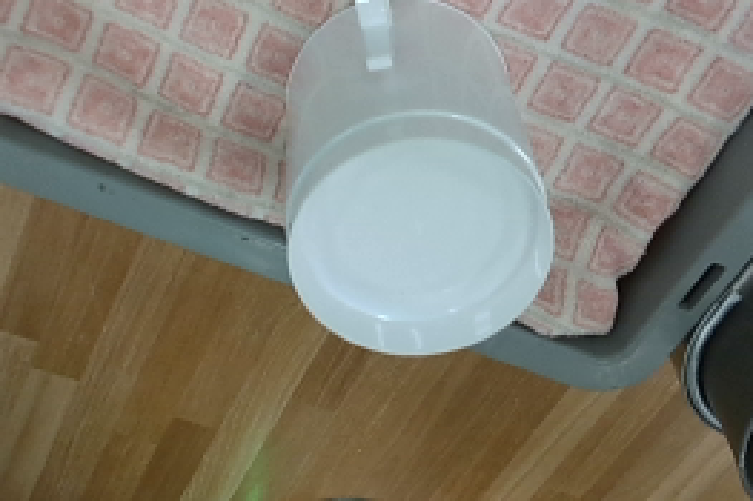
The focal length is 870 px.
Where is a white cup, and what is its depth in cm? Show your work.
Position in the image: (422, 236)
Edges: (287, 140), (528, 140)
Span in pixels = 528 - 287 = 241 px
Actual span: about 6.4 cm
Depth = focal length * actual span / span in pixels = 870 * 6.4 / 241 = 23.1 cm
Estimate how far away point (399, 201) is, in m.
0.211
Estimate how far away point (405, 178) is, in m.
0.207
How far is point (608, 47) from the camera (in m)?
0.276
